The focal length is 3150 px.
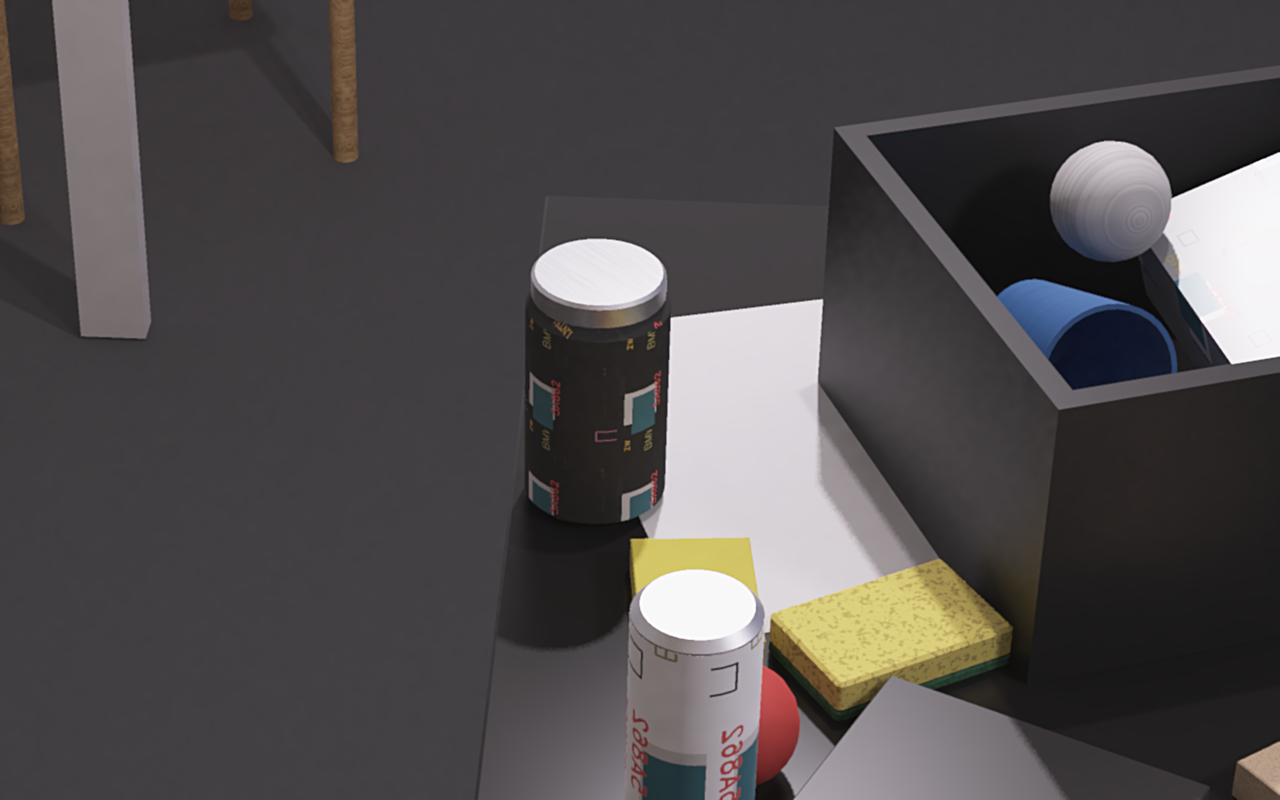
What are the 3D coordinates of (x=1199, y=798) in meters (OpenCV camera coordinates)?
(0.270, 0.192, 1.519)

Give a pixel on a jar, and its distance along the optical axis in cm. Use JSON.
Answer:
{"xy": [596, 382], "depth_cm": 167.6}

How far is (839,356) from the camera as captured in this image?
182.0 centimetres

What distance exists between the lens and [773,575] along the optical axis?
5.579ft

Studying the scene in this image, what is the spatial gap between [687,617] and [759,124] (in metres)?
2.427

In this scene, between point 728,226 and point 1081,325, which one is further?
point 728,226

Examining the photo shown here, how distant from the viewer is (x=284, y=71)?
3.696m

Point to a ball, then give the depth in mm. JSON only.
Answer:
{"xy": [1111, 201], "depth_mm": 1716}

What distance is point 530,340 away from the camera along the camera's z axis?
168.9 centimetres

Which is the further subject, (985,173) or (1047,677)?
(985,173)

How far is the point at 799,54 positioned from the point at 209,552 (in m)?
1.186

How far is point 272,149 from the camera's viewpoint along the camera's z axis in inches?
139.27

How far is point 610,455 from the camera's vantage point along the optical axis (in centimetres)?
170.3

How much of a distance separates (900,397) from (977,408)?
0.109 metres

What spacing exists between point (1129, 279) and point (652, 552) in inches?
14.96

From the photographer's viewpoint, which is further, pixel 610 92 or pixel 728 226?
pixel 610 92

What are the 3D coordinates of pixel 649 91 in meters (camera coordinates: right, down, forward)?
(0.011, -0.360, 3.677)

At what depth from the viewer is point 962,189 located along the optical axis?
5.920 ft

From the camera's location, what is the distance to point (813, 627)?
1622mm
